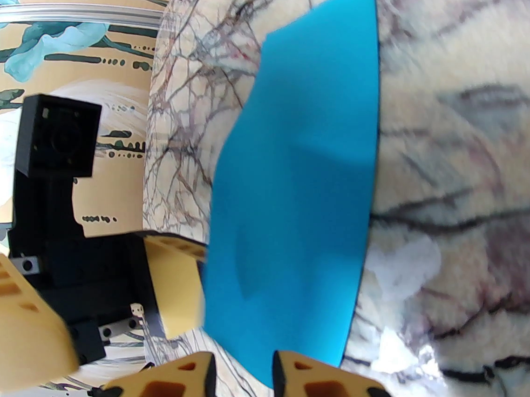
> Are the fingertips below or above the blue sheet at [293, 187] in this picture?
Below
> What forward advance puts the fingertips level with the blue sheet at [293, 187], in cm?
Approximately 8.3 cm
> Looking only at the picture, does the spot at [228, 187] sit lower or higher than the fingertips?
Higher
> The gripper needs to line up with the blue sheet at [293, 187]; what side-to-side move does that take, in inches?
0.8 in right
